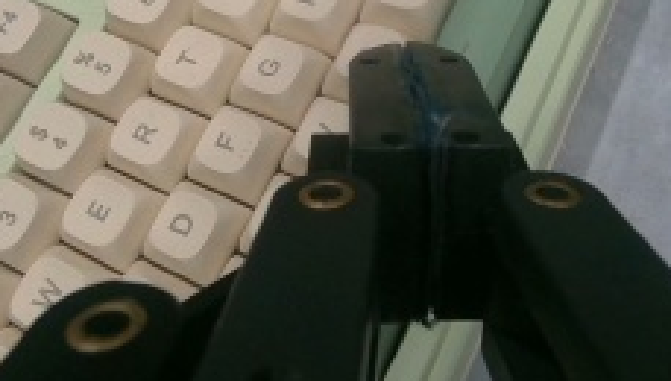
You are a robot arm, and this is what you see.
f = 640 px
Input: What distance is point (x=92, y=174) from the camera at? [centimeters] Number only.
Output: 13.8
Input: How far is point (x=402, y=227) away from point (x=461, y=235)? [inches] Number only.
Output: 0.3
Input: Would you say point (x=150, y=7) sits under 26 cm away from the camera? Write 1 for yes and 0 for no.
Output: 1
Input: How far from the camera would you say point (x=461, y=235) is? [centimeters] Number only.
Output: 8.8
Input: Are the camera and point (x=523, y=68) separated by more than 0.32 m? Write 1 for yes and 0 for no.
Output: 0
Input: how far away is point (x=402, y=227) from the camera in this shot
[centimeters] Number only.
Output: 8.8
